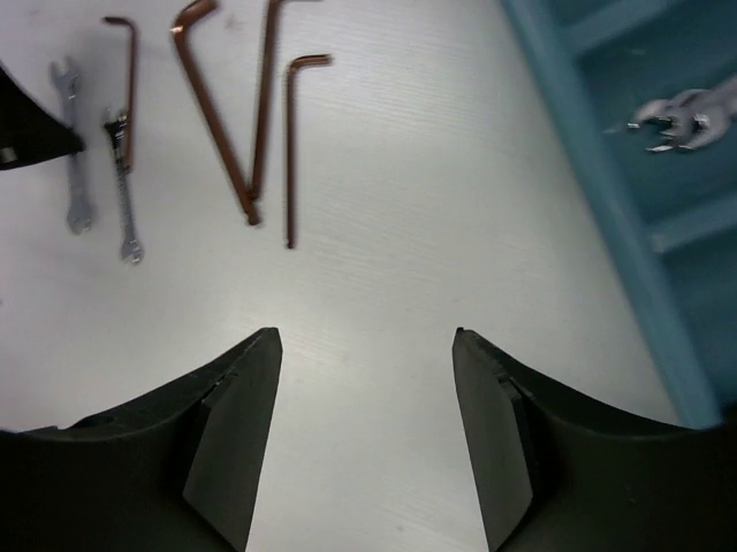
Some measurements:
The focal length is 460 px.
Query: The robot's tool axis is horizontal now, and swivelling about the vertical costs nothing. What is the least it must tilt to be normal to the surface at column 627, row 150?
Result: 89 deg
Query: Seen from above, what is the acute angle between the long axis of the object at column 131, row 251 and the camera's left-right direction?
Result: 85 deg
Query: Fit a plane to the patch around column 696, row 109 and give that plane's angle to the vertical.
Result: 89 deg
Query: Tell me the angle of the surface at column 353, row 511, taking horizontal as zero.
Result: 0 deg
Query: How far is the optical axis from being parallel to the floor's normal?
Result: 16 deg
